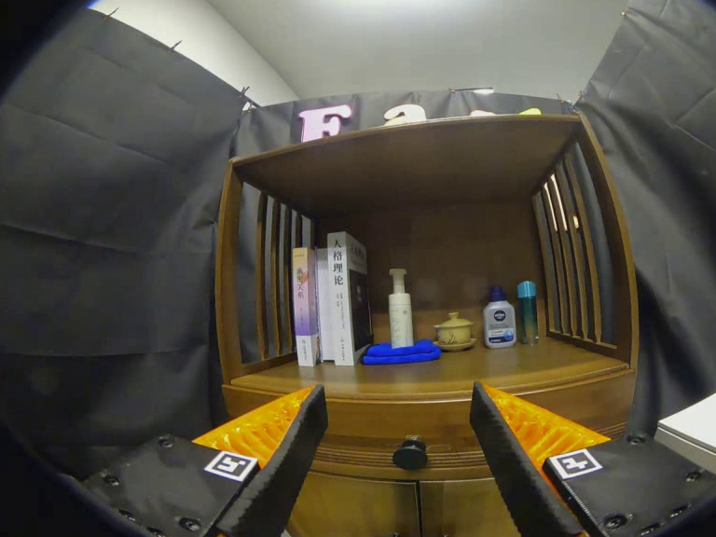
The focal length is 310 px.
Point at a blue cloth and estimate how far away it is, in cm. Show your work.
Pixel: (422, 351)
Opposite edges: (364, 355), (440, 350)
Size in the image = √((440 − 364)² + (355 − 350)²) = 76 px
Real size ≈ 13.3 cm
Distance from the camera = focal length × real size ÷ size in the image = 310 × 13.3 ÷ 76 = 54.2 cm
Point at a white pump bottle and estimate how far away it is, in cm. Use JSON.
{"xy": [398, 299], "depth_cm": 58.9}
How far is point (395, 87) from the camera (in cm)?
205.2
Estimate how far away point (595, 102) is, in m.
0.984
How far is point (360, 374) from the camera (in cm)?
43.8
